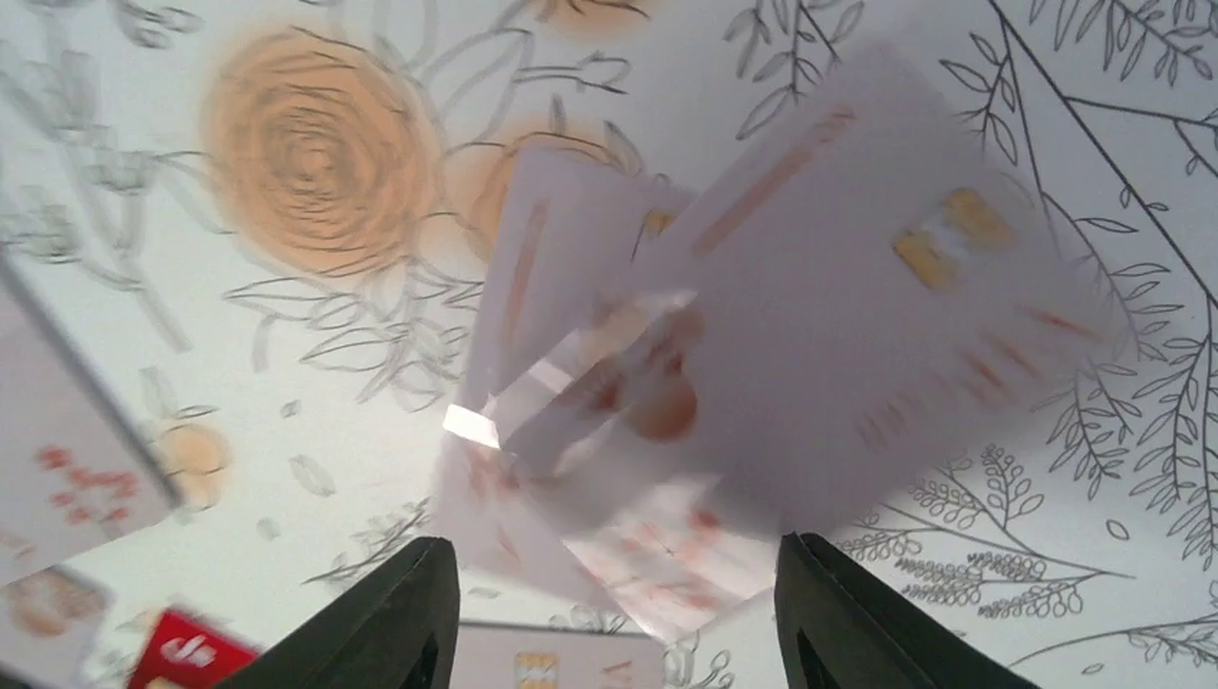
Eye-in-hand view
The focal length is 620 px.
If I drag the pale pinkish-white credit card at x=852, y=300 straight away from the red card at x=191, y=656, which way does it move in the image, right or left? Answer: Right.
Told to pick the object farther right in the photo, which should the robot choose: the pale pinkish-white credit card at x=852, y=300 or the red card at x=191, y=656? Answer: The pale pinkish-white credit card.
